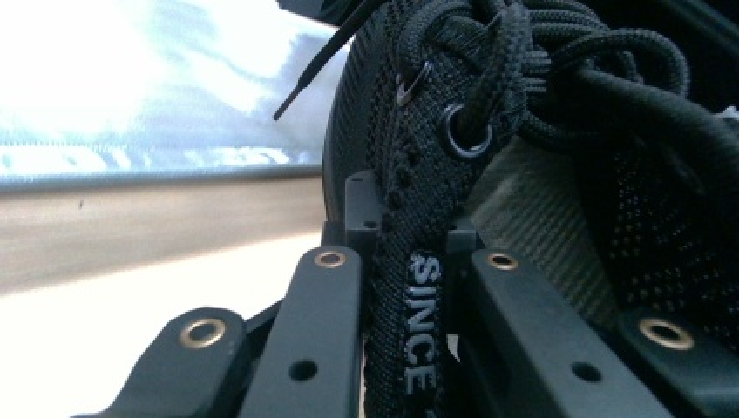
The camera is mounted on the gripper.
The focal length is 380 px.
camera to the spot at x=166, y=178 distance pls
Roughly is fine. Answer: 9 in
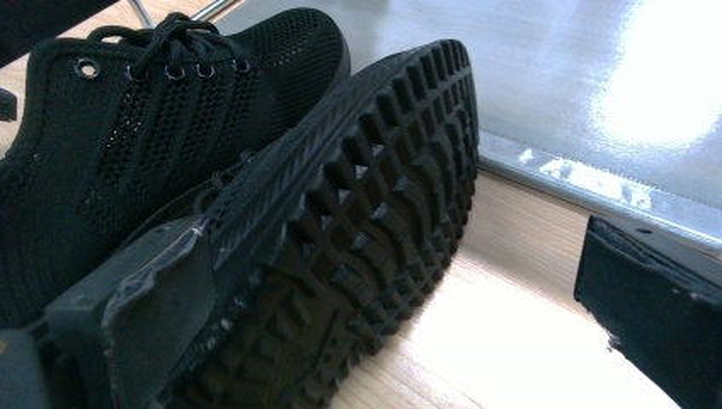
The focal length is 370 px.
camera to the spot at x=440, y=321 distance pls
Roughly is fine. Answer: 7 in
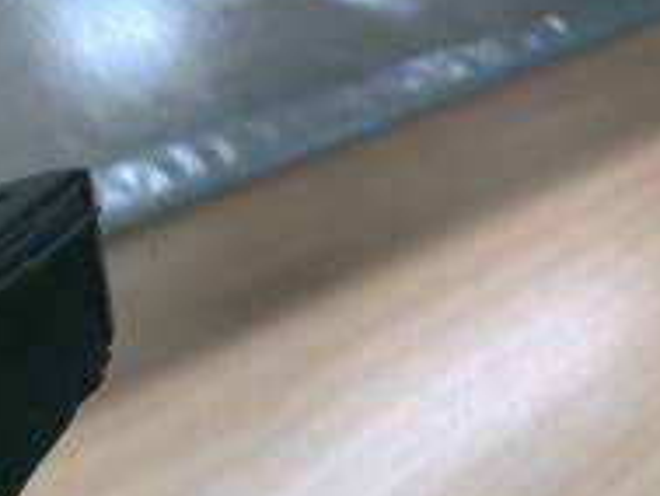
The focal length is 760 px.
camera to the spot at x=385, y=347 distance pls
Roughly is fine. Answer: 9 in
